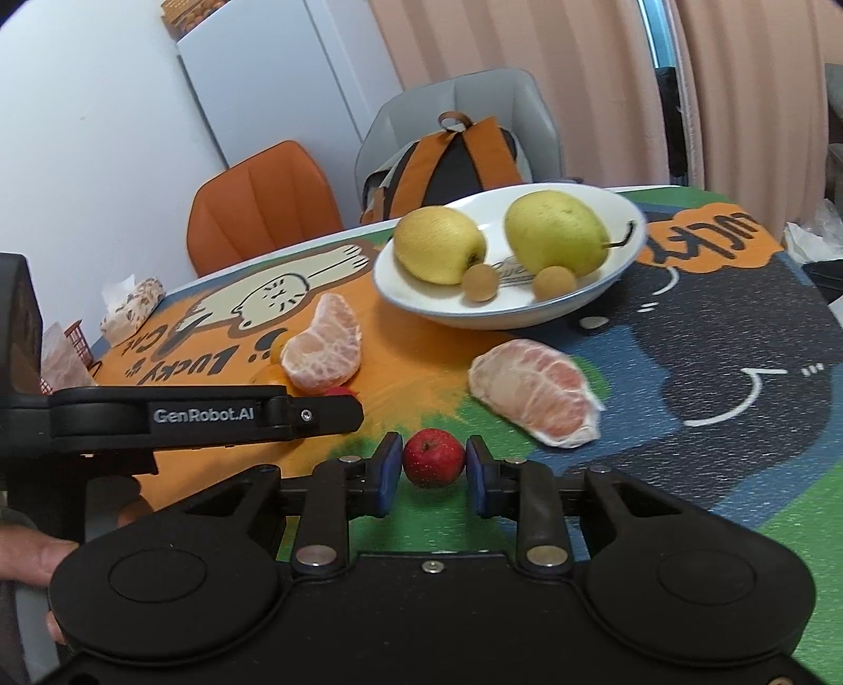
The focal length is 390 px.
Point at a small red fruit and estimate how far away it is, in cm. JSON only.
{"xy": [434, 455], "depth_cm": 12.7}
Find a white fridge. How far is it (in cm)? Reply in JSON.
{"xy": [273, 72], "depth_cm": 87.7}
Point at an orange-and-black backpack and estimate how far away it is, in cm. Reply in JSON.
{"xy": [449, 165], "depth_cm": 67.9}
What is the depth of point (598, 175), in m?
1.32
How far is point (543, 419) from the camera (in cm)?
17.9
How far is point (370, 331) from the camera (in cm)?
30.7
